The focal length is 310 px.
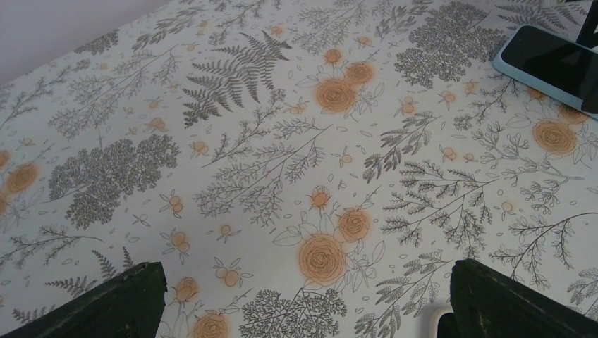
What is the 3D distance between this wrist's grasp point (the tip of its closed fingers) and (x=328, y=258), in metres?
0.17

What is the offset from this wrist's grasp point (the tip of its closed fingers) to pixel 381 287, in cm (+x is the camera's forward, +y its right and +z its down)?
(15.2, 6.5, 6.3)

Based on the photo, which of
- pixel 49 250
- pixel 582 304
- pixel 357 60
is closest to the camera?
pixel 582 304

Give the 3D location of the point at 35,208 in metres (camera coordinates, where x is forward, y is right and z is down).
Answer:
(0.290, -0.254, 0.039)

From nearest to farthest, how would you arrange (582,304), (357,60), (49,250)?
(582,304) < (49,250) < (357,60)

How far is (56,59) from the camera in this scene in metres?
0.37

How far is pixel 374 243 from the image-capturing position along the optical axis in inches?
10.32

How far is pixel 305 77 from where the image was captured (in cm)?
34.3

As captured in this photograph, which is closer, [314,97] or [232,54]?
[314,97]

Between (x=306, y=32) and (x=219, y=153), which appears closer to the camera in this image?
(x=219, y=153)

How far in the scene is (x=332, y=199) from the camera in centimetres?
28.1

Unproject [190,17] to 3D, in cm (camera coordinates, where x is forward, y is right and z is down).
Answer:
(39.4, -14.3, -19.5)

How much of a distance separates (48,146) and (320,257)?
30.7cm

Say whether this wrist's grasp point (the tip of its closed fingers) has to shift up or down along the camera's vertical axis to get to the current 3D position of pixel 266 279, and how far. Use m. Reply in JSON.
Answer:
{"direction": "down", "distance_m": 0.058}

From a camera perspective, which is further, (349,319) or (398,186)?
(398,186)

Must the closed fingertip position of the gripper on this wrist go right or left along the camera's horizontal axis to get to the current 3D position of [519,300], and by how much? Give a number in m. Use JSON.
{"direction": "right", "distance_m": 0.045}

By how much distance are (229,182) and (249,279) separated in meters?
0.09

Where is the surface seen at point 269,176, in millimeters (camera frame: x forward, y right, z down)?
(294, -30, 8)

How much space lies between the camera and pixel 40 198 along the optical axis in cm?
29.4

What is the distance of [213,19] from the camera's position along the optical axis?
39.0cm

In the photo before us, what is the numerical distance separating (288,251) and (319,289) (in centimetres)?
4.0

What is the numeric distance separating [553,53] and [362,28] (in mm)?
207

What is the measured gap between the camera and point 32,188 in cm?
30.0

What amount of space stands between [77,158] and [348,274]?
0.29 meters

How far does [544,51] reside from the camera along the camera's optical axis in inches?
12.85

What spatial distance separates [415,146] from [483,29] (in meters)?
0.19

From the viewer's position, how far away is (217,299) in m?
0.25
